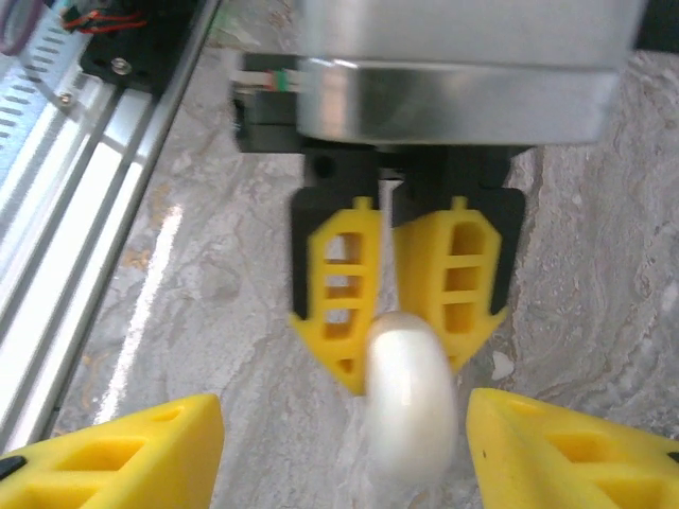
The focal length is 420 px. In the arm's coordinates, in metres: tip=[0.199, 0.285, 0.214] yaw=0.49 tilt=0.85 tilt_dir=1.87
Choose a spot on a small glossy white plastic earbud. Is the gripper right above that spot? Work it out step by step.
Small glossy white plastic earbud: at (411, 392)
Where the gripper would land: (282, 415)
Gap right in the image ≈ 0.019 m
Gap up in the image ≈ 0.004 m
Image right, in the arm's axes = (cos(yaw), sin(yaw)) = (cos(0.49), sin(0.49)) = (0.882, 0.471)
Image up, in the arm's axes = (-sin(yaw), cos(yaw)) = (-0.471, 0.882)
Move = gap right * image right + gap up * image up = 0.019 * (0.882, 0.471) + 0.004 * (-0.471, 0.882) = (0.015, 0.012) m
Goal = tip + move = (0.199, 0.285) + (0.015, 0.012) = (0.214, 0.297) m
Length of the move = sqrt(0.015^2 + 0.012^2) = 0.019 m
Lined up (within 0.02 m)? 0.019 < 0.02, so yes
